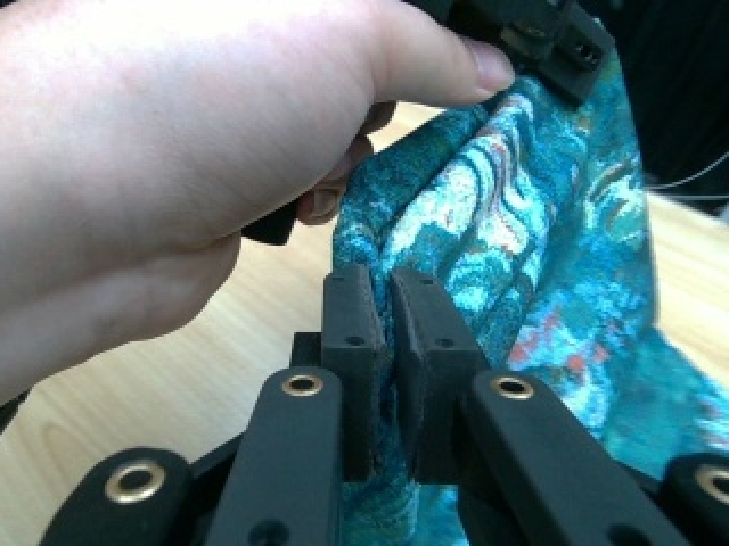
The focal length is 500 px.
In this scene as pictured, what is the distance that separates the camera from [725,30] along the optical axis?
156.4 centimetres

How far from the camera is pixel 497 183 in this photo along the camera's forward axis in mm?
144

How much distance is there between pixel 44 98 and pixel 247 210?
39 mm

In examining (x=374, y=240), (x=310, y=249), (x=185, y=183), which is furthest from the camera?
(x=310, y=249)

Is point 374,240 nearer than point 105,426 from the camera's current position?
Yes

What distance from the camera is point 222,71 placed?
3.20 inches

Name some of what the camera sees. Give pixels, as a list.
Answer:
- cloth [536,228]

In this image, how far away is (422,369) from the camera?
7.4 centimetres

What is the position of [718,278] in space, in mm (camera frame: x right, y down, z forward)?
(250, 4, 365)

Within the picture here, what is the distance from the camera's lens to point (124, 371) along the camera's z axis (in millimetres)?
228

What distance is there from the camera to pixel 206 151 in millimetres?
84

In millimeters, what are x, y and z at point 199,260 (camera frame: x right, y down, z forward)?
(-35, -3, 103)

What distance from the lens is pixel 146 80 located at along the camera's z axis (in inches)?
3.03

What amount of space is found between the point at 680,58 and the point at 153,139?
6.634 ft

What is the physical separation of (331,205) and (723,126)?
6.396ft

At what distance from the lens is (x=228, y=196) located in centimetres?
9.2

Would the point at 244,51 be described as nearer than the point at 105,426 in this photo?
Yes

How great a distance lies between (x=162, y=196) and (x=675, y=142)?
206.8 centimetres
